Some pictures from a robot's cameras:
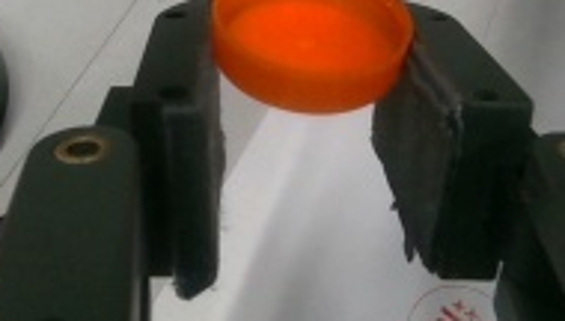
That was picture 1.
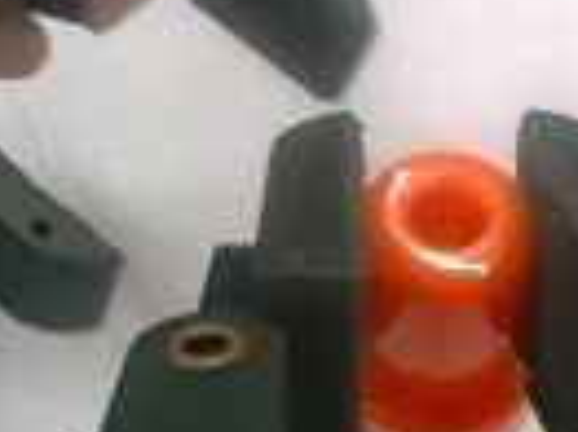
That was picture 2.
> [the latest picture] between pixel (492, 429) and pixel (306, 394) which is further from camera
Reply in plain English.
Pixel (492, 429).
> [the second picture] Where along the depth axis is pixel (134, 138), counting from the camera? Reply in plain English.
I'd estimate 34.5 cm.
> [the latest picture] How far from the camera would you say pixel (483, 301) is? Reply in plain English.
Maybe 9.1 cm.
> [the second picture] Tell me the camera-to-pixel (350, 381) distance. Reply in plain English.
Pixel (350, 381) sits about 7.5 cm away.
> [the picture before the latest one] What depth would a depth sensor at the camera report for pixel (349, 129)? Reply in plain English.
Approximately 15.9 cm.
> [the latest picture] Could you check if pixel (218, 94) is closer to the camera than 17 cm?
No
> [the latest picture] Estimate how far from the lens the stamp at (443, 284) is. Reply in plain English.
The stamp at (443, 284) sits about 9.1 cm away.
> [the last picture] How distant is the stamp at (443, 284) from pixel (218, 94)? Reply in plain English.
I'd say 27.8 cm.
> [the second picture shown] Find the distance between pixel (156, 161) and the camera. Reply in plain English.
I'd estimate 33.1 cm.
